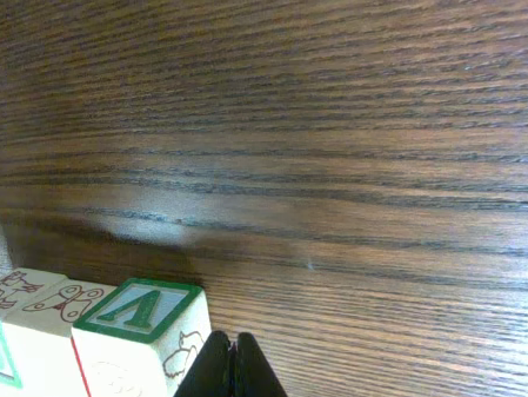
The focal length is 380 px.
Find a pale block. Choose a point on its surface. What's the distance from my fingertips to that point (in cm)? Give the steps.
Where the fingertips would meet: at (228, 351), depth ≈ 9.5 cm
Pale block: at (38, 324), depth ≈ 11.6 cm
Ahead = object depth − fingertip depth = 11.6 − 9.5 = 2.1 cm
Right of the fingertips ≈ -5.8 cm
Down from the fingertips ≈ 0.0 cm
Distance = √(ahead² + right² + down²) = √(2.1² + (-5.8)² + 0.0²) = 6.2 cm
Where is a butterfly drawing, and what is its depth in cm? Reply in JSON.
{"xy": [72, 299], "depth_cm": 12.7}
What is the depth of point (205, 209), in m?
0.112
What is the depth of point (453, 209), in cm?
8.5
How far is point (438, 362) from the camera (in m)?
0.098
